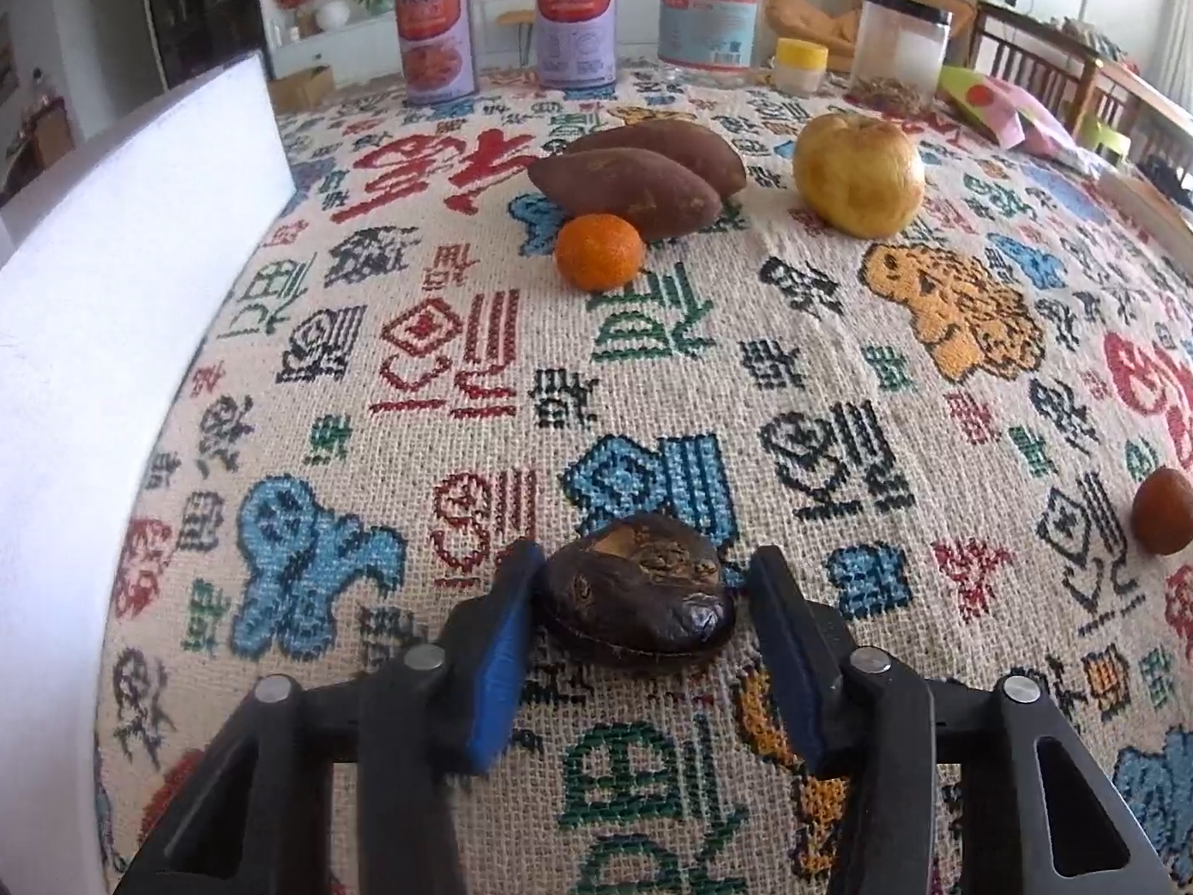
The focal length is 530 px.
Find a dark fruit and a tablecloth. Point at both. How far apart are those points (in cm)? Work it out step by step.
Dark fruit: at (638, 597), depth ≈ 9.7 cm
Tablecloth: at (737, 387), depth ≈ 16.3 cm
Gap across the image ≈ 5.4 cm
Depth gap = 16.3 - 9.7 = 6.6 cm
Distance = √(gap across the image² + depth gap²) = √(5.4² + 6.6²) = 8.5 cm
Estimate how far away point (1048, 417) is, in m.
0.161
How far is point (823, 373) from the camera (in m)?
0.167
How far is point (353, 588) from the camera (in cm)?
11.7
